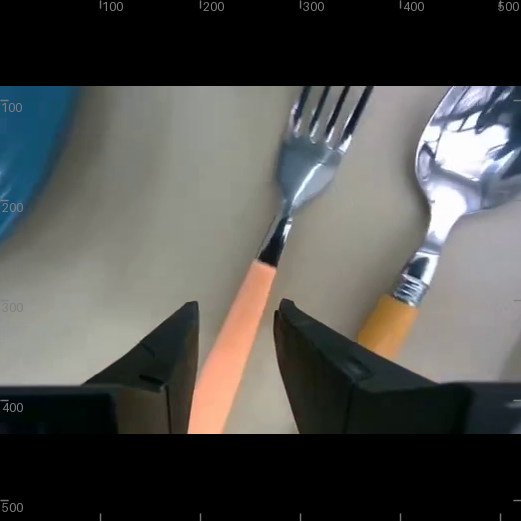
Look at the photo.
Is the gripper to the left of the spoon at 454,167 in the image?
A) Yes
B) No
A
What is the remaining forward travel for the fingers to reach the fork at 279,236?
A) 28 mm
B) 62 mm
A
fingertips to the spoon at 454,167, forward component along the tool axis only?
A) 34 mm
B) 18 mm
B
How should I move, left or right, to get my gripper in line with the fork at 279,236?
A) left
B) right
B
